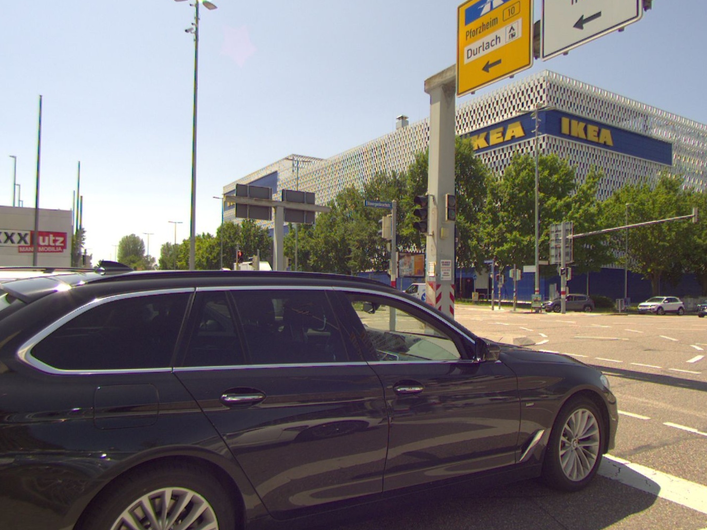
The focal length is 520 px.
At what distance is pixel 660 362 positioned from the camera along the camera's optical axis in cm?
967

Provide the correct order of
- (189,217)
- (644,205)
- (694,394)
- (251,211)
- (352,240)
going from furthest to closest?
(352,240)
(644,205)
(251,211)
(189,217)
(694,394)

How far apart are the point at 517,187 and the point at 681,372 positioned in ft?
155

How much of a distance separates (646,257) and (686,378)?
54896mm

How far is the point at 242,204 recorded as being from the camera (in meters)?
27.5

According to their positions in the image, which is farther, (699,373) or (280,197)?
(280,197)

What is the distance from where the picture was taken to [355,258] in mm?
73984

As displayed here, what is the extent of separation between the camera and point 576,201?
53698mm

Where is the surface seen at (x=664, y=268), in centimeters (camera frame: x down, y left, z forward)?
(40, -3510, 6186)

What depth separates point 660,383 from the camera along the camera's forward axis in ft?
25.4

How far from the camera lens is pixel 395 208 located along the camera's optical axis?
73165mm

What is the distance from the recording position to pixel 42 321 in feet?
6.79

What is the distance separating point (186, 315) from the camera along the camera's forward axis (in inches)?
92.3

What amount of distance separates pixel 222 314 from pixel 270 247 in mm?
26026

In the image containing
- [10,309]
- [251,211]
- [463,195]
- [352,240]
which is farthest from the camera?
[352,240]

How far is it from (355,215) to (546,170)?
30505 millimetres

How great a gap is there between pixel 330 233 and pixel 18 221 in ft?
169

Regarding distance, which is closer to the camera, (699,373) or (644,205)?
(699,373)

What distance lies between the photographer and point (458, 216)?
58.3 metres

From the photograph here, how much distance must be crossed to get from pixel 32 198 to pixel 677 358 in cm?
2929

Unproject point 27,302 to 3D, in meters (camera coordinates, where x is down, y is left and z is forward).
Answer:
(0.16, 1.46, 2.21)

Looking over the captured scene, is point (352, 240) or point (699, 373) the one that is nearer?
point (699, 373)

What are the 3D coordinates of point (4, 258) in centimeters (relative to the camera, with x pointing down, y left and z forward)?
(-38, 2191, 3104)
